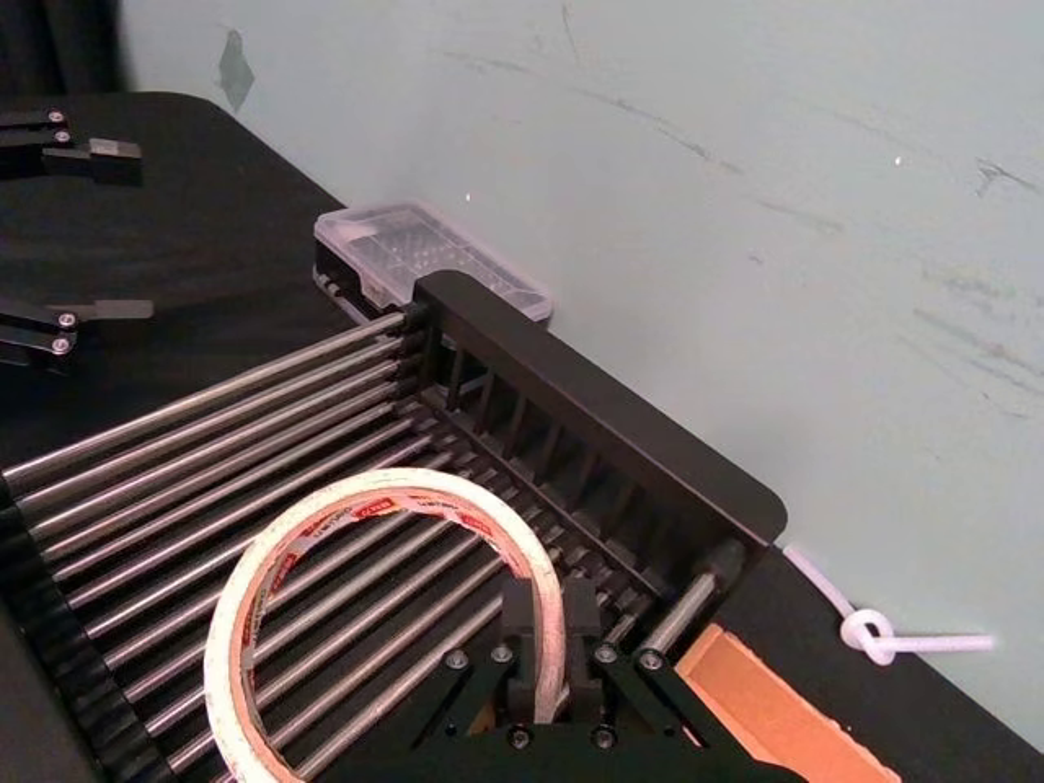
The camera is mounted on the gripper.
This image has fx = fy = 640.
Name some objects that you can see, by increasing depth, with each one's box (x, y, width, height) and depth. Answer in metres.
1. black metal dish rack: [2, 272, 784, 509]; 0.275 m
2. clear plastic box: [315, 202, 238, 119]; 0.432 m

